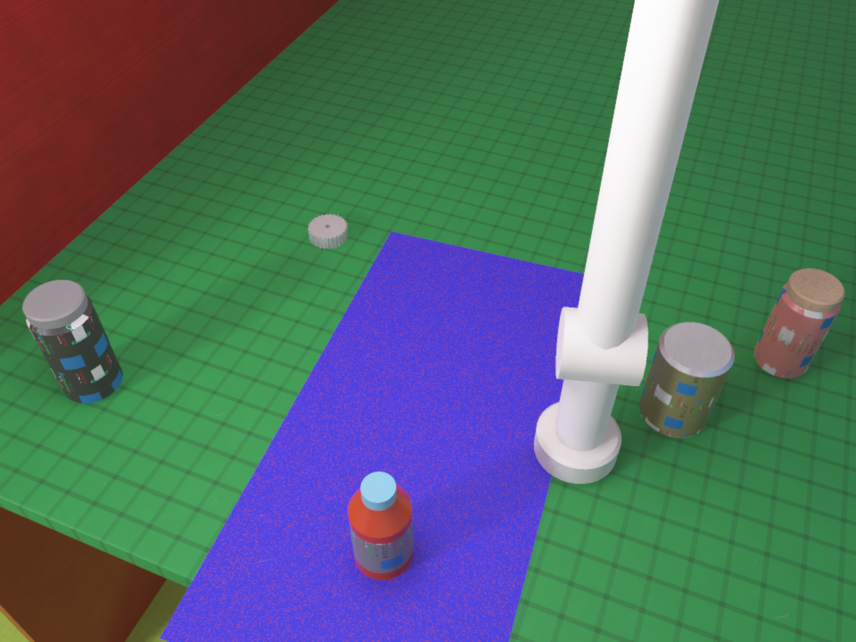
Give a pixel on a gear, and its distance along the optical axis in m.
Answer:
[328, 231], 1.042 m

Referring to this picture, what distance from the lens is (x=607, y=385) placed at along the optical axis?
70.4 cm

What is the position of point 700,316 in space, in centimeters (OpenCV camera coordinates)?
(33.6, -0.5, 95.8)

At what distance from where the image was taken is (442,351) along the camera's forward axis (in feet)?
3.01

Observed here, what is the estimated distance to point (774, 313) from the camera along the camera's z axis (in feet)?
2.80

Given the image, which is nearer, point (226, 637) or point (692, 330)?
point (226, 637)

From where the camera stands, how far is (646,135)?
1.753 feet

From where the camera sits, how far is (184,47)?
1.16 meters

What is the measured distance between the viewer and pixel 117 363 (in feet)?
2.85

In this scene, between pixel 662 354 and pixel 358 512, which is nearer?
pixel 358 512

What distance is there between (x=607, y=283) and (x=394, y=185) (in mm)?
577

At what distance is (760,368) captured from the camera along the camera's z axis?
0.90 m

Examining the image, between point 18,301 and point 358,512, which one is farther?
point 18,301

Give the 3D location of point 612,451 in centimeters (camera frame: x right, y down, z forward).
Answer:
(18.5, 13.1, 77.9)

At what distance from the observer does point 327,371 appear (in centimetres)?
89.6

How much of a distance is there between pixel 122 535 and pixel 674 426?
56.8 cm

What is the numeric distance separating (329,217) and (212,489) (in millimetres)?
424

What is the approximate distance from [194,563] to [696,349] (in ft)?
1.74
